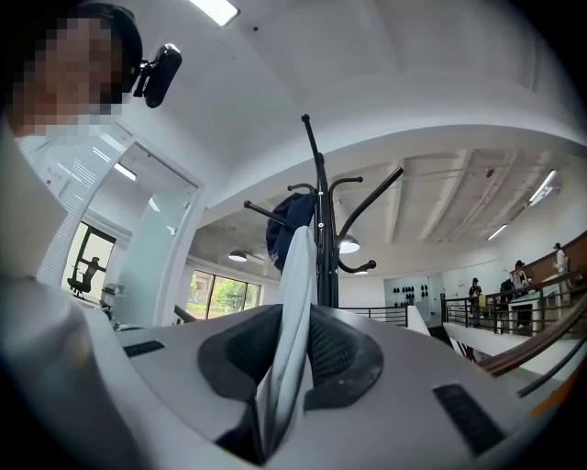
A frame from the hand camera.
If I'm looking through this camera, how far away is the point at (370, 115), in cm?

83.9 cm or so.

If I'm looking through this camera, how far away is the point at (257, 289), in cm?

594.5 cm or so.

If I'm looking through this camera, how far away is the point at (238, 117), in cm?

166.9 cm or so.

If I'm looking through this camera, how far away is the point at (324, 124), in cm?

109.0 cm or so.

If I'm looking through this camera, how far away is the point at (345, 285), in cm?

520.2 cm or so.

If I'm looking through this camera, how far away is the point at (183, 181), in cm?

129.9 cm or so.

